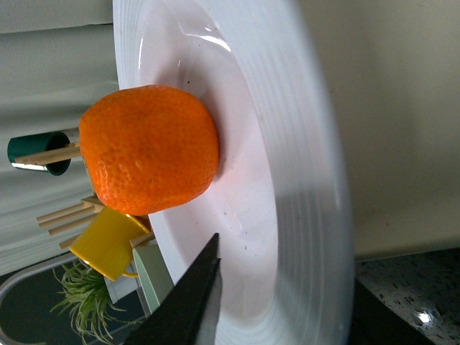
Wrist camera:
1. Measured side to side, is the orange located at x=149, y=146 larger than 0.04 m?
Yes.
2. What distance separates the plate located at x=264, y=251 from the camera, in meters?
Approx. 0.151 m.
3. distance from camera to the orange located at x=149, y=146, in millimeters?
Approx. 132 mm.
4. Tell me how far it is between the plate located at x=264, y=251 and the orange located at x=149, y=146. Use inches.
Approx. 3.1 in.
